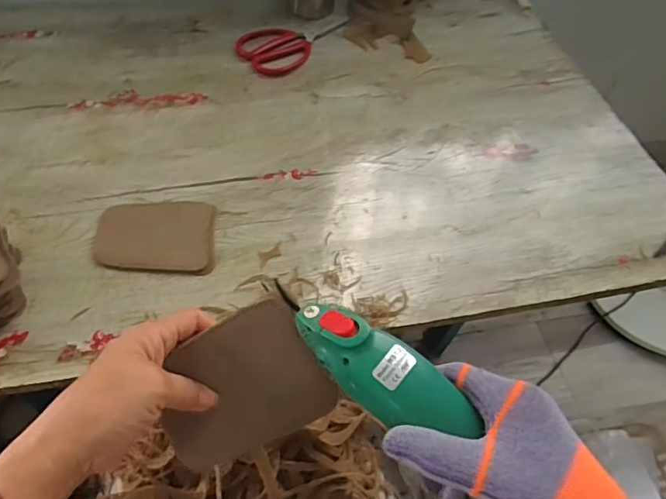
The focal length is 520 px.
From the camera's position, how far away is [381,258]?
574mm

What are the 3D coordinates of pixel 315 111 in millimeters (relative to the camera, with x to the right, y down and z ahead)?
(-25, -187, 710)

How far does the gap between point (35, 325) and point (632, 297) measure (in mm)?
1192

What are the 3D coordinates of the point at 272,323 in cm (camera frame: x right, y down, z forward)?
(-4.0, 4.8, 34.0)

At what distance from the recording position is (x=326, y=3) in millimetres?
850

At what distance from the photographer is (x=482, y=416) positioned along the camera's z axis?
0.987 feet

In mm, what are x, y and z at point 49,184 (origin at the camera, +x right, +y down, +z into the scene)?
(-322, -75, 576)

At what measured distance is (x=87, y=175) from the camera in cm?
59.2

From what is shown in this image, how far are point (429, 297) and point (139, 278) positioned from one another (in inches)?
11.68

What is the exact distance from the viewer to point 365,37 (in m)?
0.828

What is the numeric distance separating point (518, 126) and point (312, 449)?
0.539 m

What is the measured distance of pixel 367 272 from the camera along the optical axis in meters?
0.557

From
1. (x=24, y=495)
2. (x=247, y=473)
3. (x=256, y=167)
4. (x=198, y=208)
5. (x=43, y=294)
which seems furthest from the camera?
(x=256, y=167)

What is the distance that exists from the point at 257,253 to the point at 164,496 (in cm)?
25.2

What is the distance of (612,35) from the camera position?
1.267 meters

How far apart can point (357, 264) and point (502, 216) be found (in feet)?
0.646

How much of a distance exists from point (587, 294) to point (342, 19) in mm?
564

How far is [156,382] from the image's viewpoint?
30.3 centimetres

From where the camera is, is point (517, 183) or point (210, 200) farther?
point (517, 183)

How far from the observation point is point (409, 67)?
2.599ft

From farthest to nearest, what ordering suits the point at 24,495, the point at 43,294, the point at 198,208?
the point at 198,208, the point at 43,294, the point at 24,495

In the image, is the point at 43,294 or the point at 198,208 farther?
the point at 198,208

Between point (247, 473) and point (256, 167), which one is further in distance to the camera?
point (256, 167)
